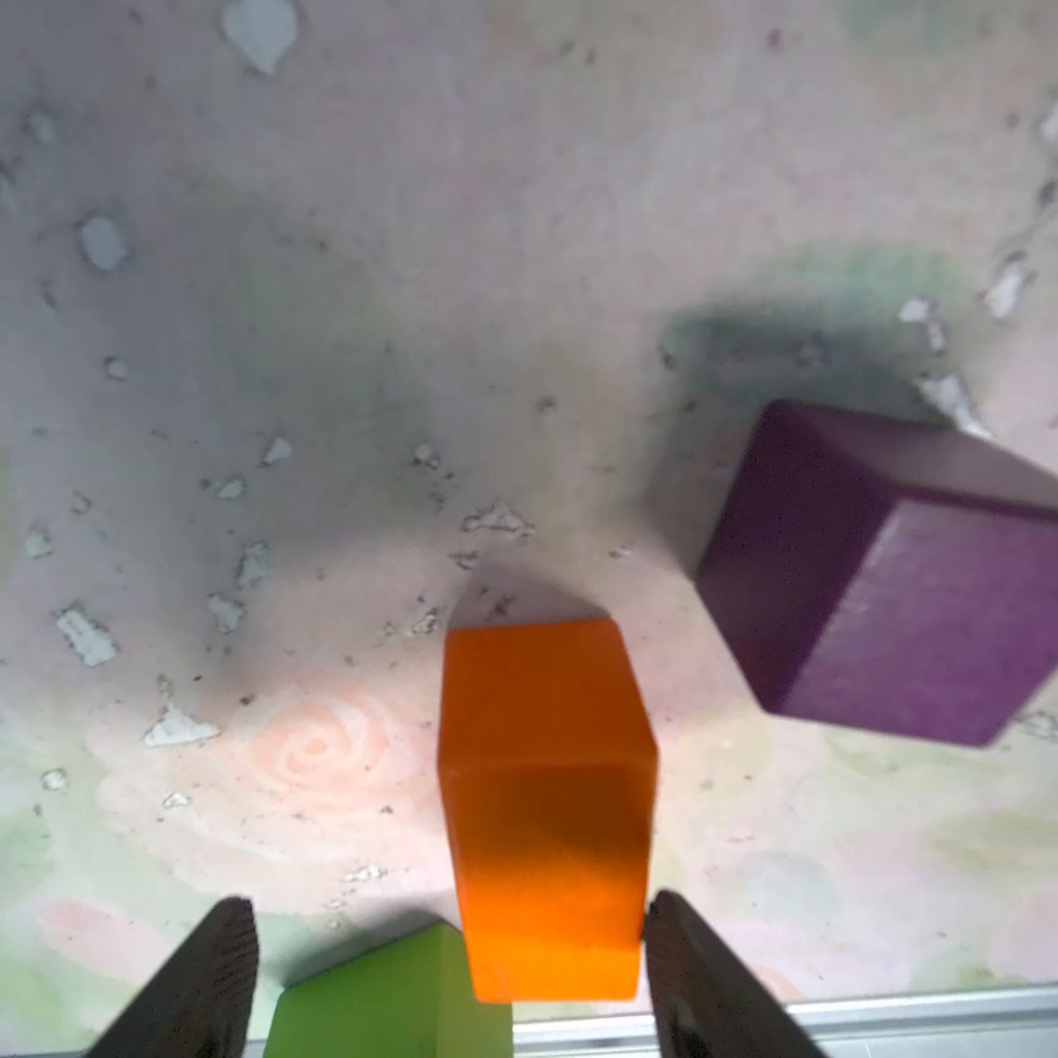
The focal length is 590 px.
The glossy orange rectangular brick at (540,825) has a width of 3 cm.
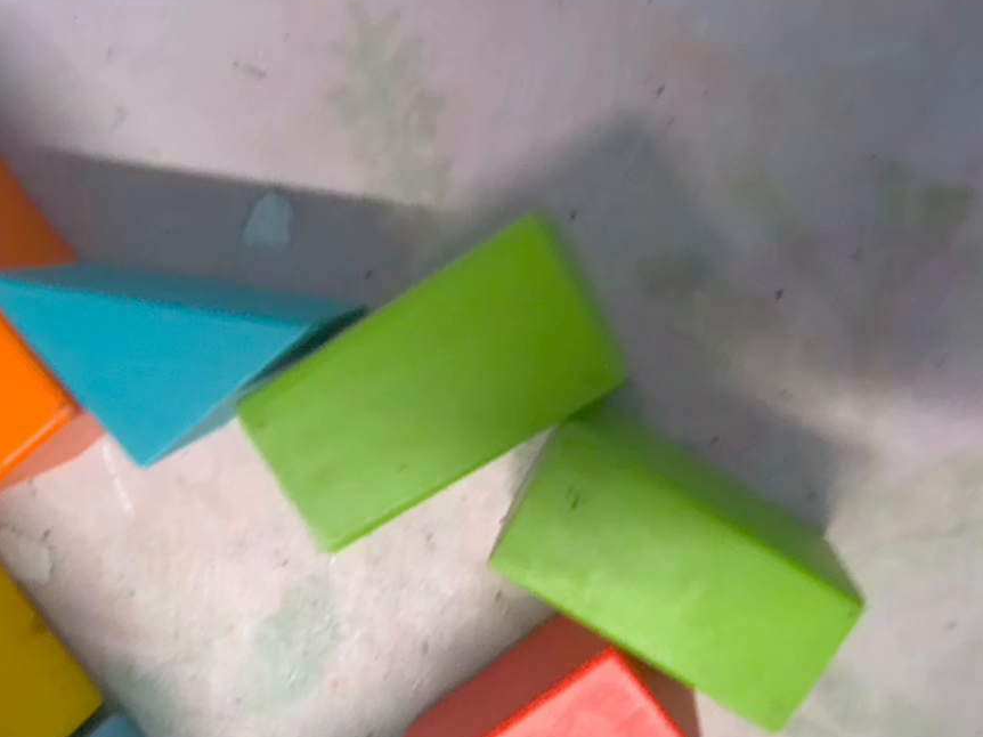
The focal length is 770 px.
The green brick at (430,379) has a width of 3 cm.
